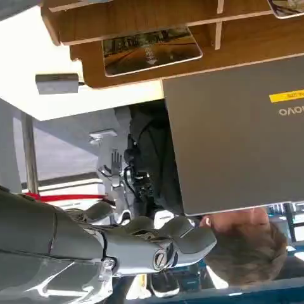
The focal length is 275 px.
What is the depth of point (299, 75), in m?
0.375
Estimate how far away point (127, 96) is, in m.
0.573
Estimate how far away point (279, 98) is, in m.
0.369
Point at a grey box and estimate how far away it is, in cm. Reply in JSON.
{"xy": [56, 82], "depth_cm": 44.0}
